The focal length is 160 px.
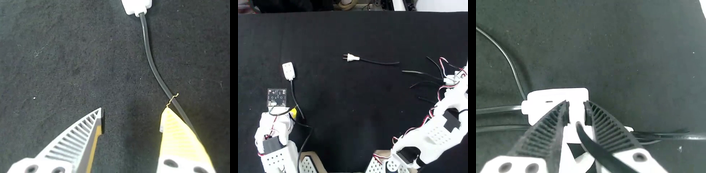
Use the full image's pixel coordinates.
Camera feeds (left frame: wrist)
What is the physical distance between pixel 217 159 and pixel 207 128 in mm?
25

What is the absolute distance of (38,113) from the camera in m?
0.18

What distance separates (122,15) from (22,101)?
0.490 ft

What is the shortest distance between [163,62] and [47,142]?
0.14 meters

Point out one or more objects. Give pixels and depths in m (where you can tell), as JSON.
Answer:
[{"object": "thick black cord", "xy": [154, 69]}, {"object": "outlet socket", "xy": [136, 6], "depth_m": 0.168}]

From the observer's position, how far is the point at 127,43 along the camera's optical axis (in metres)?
0.17

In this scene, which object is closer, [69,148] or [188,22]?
[69,148]

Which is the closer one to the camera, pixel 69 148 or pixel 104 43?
pixel 69 148

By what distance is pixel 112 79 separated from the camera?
16.8 centimetres

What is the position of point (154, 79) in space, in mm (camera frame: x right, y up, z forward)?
(41, 5, 157)

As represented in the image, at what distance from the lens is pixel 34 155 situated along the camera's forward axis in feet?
0.55

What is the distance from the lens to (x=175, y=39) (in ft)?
0.53

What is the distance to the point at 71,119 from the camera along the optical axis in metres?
0.17

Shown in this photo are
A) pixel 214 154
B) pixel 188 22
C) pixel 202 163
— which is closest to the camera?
pixel 202 163

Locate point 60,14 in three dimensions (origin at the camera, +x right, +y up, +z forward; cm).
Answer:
(-6.2, 8.7, 20.4)

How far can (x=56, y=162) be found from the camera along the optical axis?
0.240ft

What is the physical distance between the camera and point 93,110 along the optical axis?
165mm
